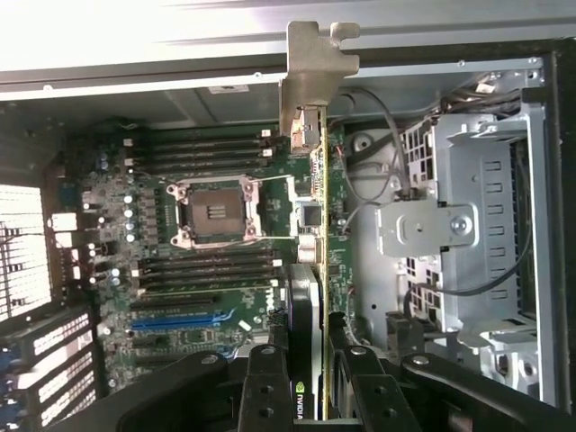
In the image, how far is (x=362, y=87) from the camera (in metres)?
0.285

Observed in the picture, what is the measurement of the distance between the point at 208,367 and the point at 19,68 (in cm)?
24.6

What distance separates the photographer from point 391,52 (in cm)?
23.7

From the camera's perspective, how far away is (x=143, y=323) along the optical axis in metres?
0.379

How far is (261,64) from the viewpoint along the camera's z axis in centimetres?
23.4

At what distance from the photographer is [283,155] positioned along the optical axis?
38.3cm

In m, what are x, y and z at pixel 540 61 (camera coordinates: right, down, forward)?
(0.176, -0.110, 0.243)

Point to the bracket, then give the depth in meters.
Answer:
(312,81), 0.125 meters

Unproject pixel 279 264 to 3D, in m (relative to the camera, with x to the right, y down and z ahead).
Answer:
(-0.008, 0.045, 0.369)

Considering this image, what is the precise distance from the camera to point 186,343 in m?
0.388

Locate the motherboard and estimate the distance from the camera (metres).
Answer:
[207, 297], 0.384 metres

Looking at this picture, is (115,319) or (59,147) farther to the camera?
(115,319)

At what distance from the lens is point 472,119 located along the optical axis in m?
0.305

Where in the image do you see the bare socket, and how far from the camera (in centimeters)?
[217,211], 38.2 centimeters

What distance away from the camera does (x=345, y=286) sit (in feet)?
1.282

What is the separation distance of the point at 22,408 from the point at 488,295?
1.302ft

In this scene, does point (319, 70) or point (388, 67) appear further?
point (388, 67)

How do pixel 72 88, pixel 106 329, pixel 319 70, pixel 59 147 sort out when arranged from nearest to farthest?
1. pixel 319 70
2. pixel 72 88
3. pixel 59 147
4. pixel 106 329

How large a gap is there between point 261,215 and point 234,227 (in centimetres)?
3.3

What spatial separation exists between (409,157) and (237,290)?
232 mm

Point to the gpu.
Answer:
(310, 224)
